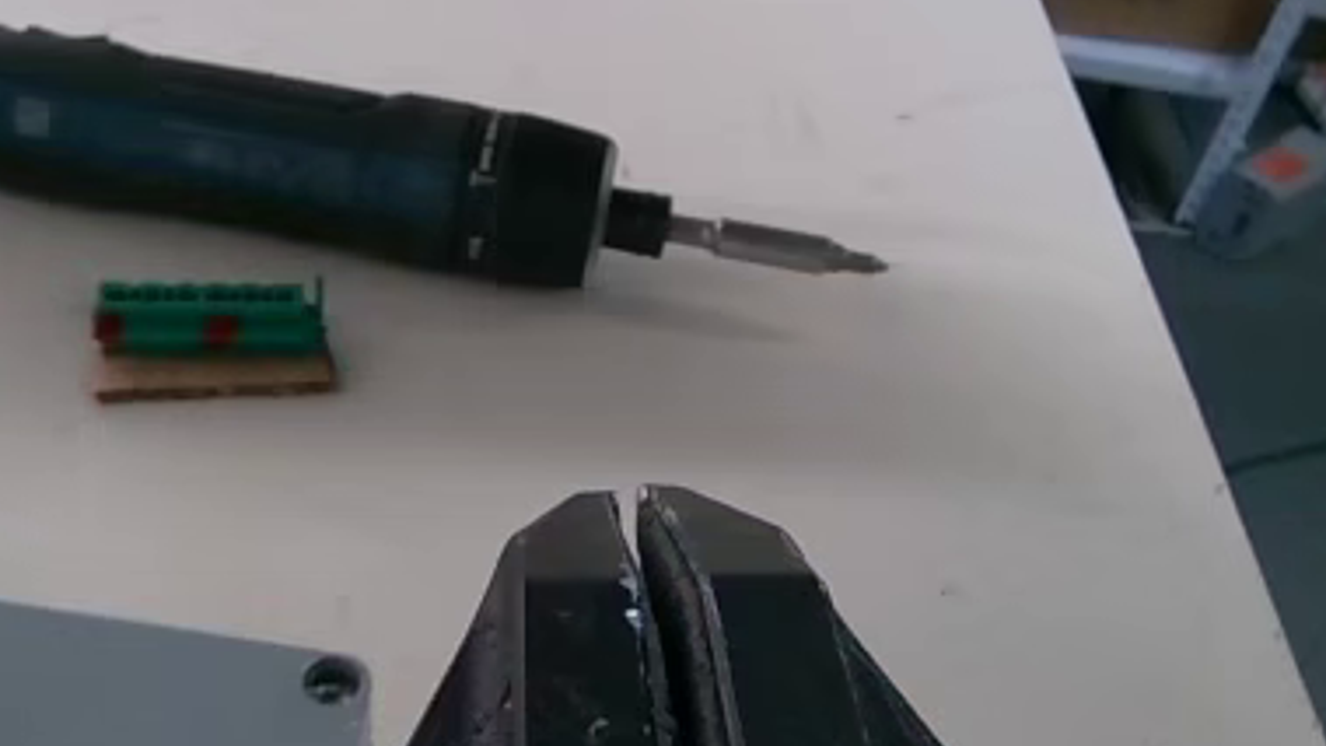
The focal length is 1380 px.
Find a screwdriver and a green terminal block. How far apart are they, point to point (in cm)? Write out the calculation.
Screwdriver: pixel (439, 183), depth ≈ 31.2 cm
Green terminal block: pixel (141, 320), depth ≈ 28.9 cm
Gap across the image ≈ 6.9 cm
Depth gap = 31.2 − 28.9 = 2.3 cm
Total distance = √(gap across the image² + depth gap²) = √(6.9² + 2.3²) = 7.3 cm
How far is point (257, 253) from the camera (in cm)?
33.3
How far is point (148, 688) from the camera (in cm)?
17.6
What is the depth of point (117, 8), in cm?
41.2
